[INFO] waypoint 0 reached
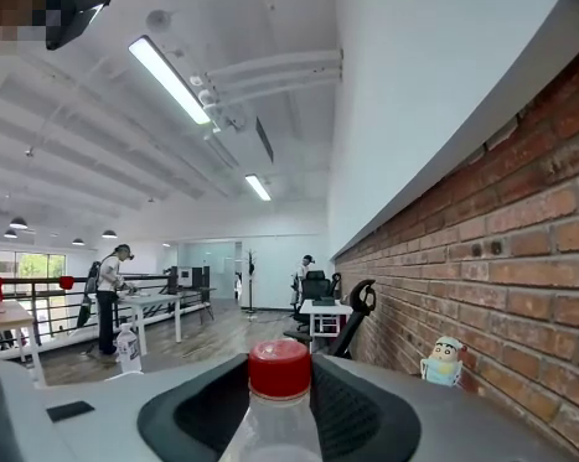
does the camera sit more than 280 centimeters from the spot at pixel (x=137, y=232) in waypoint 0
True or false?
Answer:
True
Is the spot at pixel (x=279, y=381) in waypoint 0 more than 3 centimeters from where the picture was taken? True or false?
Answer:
True
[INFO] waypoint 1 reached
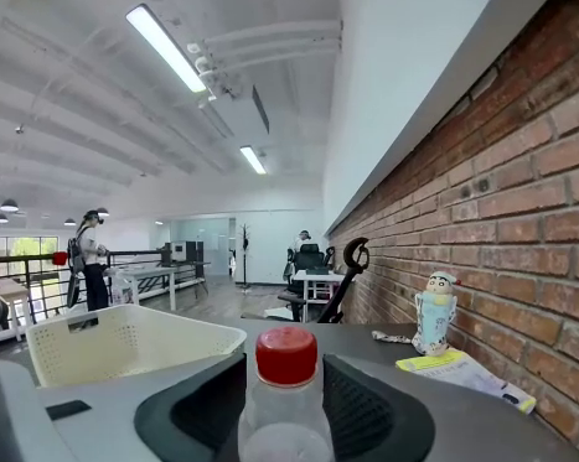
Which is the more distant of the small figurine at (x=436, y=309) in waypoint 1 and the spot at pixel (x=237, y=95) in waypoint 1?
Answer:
spot at pixel (x=237, y=95) in waypoint 1
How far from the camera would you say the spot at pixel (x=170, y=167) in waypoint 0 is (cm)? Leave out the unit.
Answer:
411
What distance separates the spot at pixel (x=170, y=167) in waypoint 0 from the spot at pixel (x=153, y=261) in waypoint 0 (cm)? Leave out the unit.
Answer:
269
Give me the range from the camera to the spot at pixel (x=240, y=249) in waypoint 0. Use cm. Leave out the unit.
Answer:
534
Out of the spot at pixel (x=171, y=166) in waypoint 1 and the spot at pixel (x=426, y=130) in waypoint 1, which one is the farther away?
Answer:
spot at pixel (x=171, y=166) in waypoint 1
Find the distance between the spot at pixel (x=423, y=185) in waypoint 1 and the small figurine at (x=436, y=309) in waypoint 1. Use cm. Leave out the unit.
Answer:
49
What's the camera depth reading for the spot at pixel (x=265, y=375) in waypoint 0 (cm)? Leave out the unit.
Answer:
8
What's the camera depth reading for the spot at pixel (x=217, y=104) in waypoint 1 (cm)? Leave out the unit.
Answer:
207
